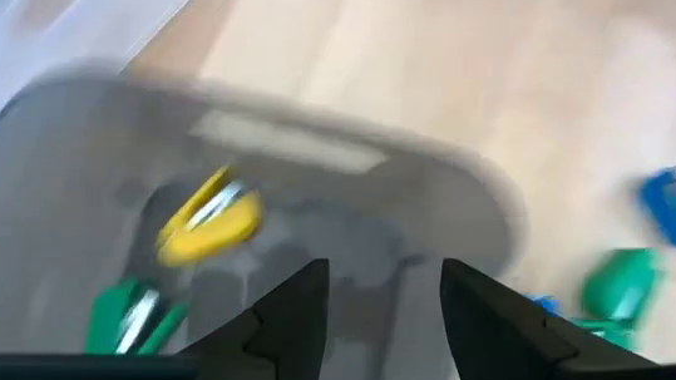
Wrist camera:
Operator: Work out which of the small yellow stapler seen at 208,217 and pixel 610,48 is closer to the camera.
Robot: The small yellow stapler seen at 208,217.
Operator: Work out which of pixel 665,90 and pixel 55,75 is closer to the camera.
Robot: Pixel 55,75.
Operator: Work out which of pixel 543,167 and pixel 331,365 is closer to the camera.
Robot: Pixel 331,365.
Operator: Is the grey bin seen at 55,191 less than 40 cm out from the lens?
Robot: Yep.
